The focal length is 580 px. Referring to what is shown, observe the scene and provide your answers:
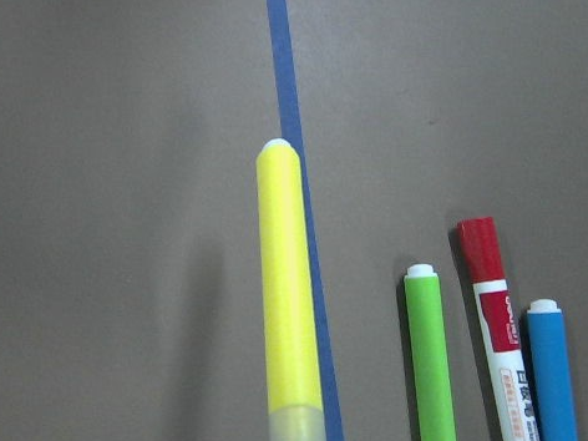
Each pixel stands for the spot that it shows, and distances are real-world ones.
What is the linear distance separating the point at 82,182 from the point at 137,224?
2.9 cm

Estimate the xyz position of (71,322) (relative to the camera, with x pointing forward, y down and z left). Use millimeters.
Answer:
(226, 41, 89)

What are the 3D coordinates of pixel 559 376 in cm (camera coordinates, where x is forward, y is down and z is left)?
(26.0, 6.8, -11.6)

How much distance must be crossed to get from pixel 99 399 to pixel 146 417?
0.066ft

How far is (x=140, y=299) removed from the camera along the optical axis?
234 mm

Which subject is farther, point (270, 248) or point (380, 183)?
point (380, 183)

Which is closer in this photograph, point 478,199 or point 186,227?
point 186,227

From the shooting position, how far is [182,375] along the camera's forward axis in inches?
9.16

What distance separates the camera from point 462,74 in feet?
0.95

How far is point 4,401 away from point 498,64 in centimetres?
27.1

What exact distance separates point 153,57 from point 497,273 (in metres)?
0.18

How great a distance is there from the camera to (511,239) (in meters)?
0.28

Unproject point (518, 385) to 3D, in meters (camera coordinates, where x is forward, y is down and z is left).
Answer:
(0.252, 0.070, -0.096)

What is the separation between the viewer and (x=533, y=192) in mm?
286

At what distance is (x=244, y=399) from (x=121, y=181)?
0.342ft

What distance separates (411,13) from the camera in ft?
0.94

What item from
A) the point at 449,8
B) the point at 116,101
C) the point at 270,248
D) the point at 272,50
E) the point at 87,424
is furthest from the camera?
the point at 449,8

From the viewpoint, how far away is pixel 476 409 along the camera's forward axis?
0.855 feet

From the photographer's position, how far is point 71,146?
23.8 centimetres

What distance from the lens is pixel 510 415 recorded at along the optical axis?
0.25 meters

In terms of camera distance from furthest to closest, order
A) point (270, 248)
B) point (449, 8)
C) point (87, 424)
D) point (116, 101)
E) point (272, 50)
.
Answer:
point (449, 8), point (272, 50), point (116, 101), point (87, 424), point (270, 248)

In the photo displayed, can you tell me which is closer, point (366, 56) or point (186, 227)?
point (186, 227)

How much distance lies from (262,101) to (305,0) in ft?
0.18
